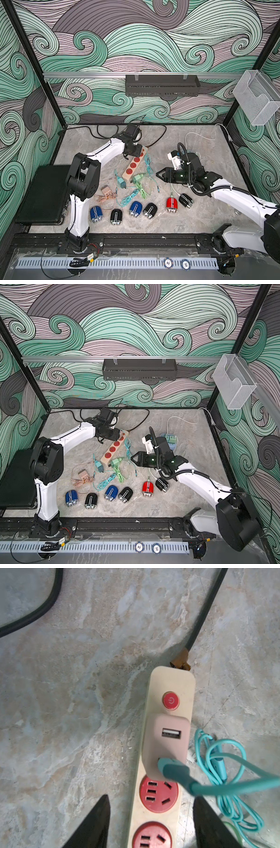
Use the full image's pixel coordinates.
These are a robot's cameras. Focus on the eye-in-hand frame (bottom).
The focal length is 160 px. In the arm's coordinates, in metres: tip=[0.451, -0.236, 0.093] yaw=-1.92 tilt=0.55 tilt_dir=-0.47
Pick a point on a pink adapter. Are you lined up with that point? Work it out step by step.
Pink adapter: at (164, 744)
Where the gripper would land: (148, 777)
Offset right in the picture ≈ 0.014 m
Offset up in the picture ≈ 0.026 m
Picture right, in the arm's axes = (cos(yaw), sin(yaw)) = (cos(-1.92), sin(-1.92)) = (-0.342, -0.940)
Picture up, in the arm's axes = (-sin(yaw), cos(yaw)) = (0.940, -0.342)
Move = offset right × picture right + offset up × picture up = 0.014 × (-0.342, -0.940) + 0.026 × (0.940, -0.342) = (0.020, -0.022) m
Target = tip + move = (0.451, -0.236) + (0.020, -0.022) = (0.471, -0.258) m
Length of the move = √(0.020² + (-0.022)²) = 0.030 m
Lined up (within 0.02 m)? 0.030 ≥ 0.02, so no
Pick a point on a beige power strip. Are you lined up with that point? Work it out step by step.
Beige power strip: at (172, 679)
Where the gripper would land: (148, 777)
Offset right in the picture ≈ 0.024 m
Offset up in the picture ≈ 0.082 m
Picture right, in the arm's axes = (cos(yaw), sin(yaw)) = (cos(-1.92), sin(-1.92)) = (-0.342, -0.940)
Picture up, in the arm's axes = (-sin(yaw), cos(yaw)) = (0.940, -0.342)
Move = offset right × picture right + offset up × picture up = 0.024 × (-0.342, -0.940) + 0.082 × (0.940, -0.342) = (0.069, -0.051) m
Target = tip + move = (0.451, -0.236) + (0.069, -0.051) = (0.520, -0.287) m
Length of the move = √(0.069² + (-0.051)²) = 0.086 m
Lined up (within 0.02 m)? 0.086 ≥ 0.02, so no
